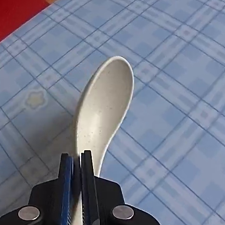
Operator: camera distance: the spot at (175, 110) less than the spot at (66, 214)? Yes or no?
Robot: No.
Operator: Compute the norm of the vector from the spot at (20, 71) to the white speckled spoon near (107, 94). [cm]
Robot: Approximately 9.1 cm.
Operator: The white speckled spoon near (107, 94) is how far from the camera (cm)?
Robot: Approximately 14.5 cm.
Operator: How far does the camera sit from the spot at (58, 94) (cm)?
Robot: Approximately 18.2 cm.
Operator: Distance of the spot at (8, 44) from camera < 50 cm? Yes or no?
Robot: Yes.
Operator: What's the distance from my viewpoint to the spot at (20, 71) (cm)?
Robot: Approximately 19.8 cm.
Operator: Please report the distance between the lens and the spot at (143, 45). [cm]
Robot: Approximately 19.4 cm.
